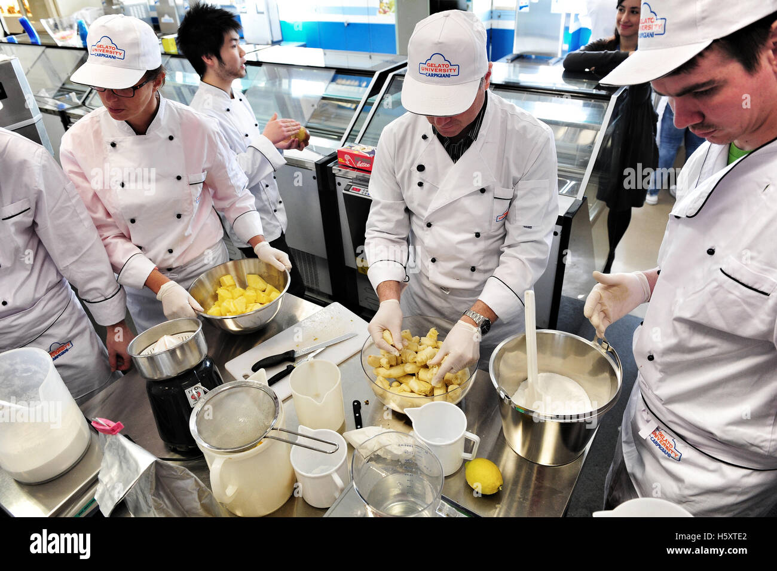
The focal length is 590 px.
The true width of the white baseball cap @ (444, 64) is 18.2 centimetres.
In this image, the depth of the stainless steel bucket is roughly 131.2 centimetres.
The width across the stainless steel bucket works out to 27.4 centimetres.
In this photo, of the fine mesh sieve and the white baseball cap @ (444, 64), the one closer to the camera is the fine mesh sieve.
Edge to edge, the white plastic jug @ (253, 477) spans 14.8 centimetres.
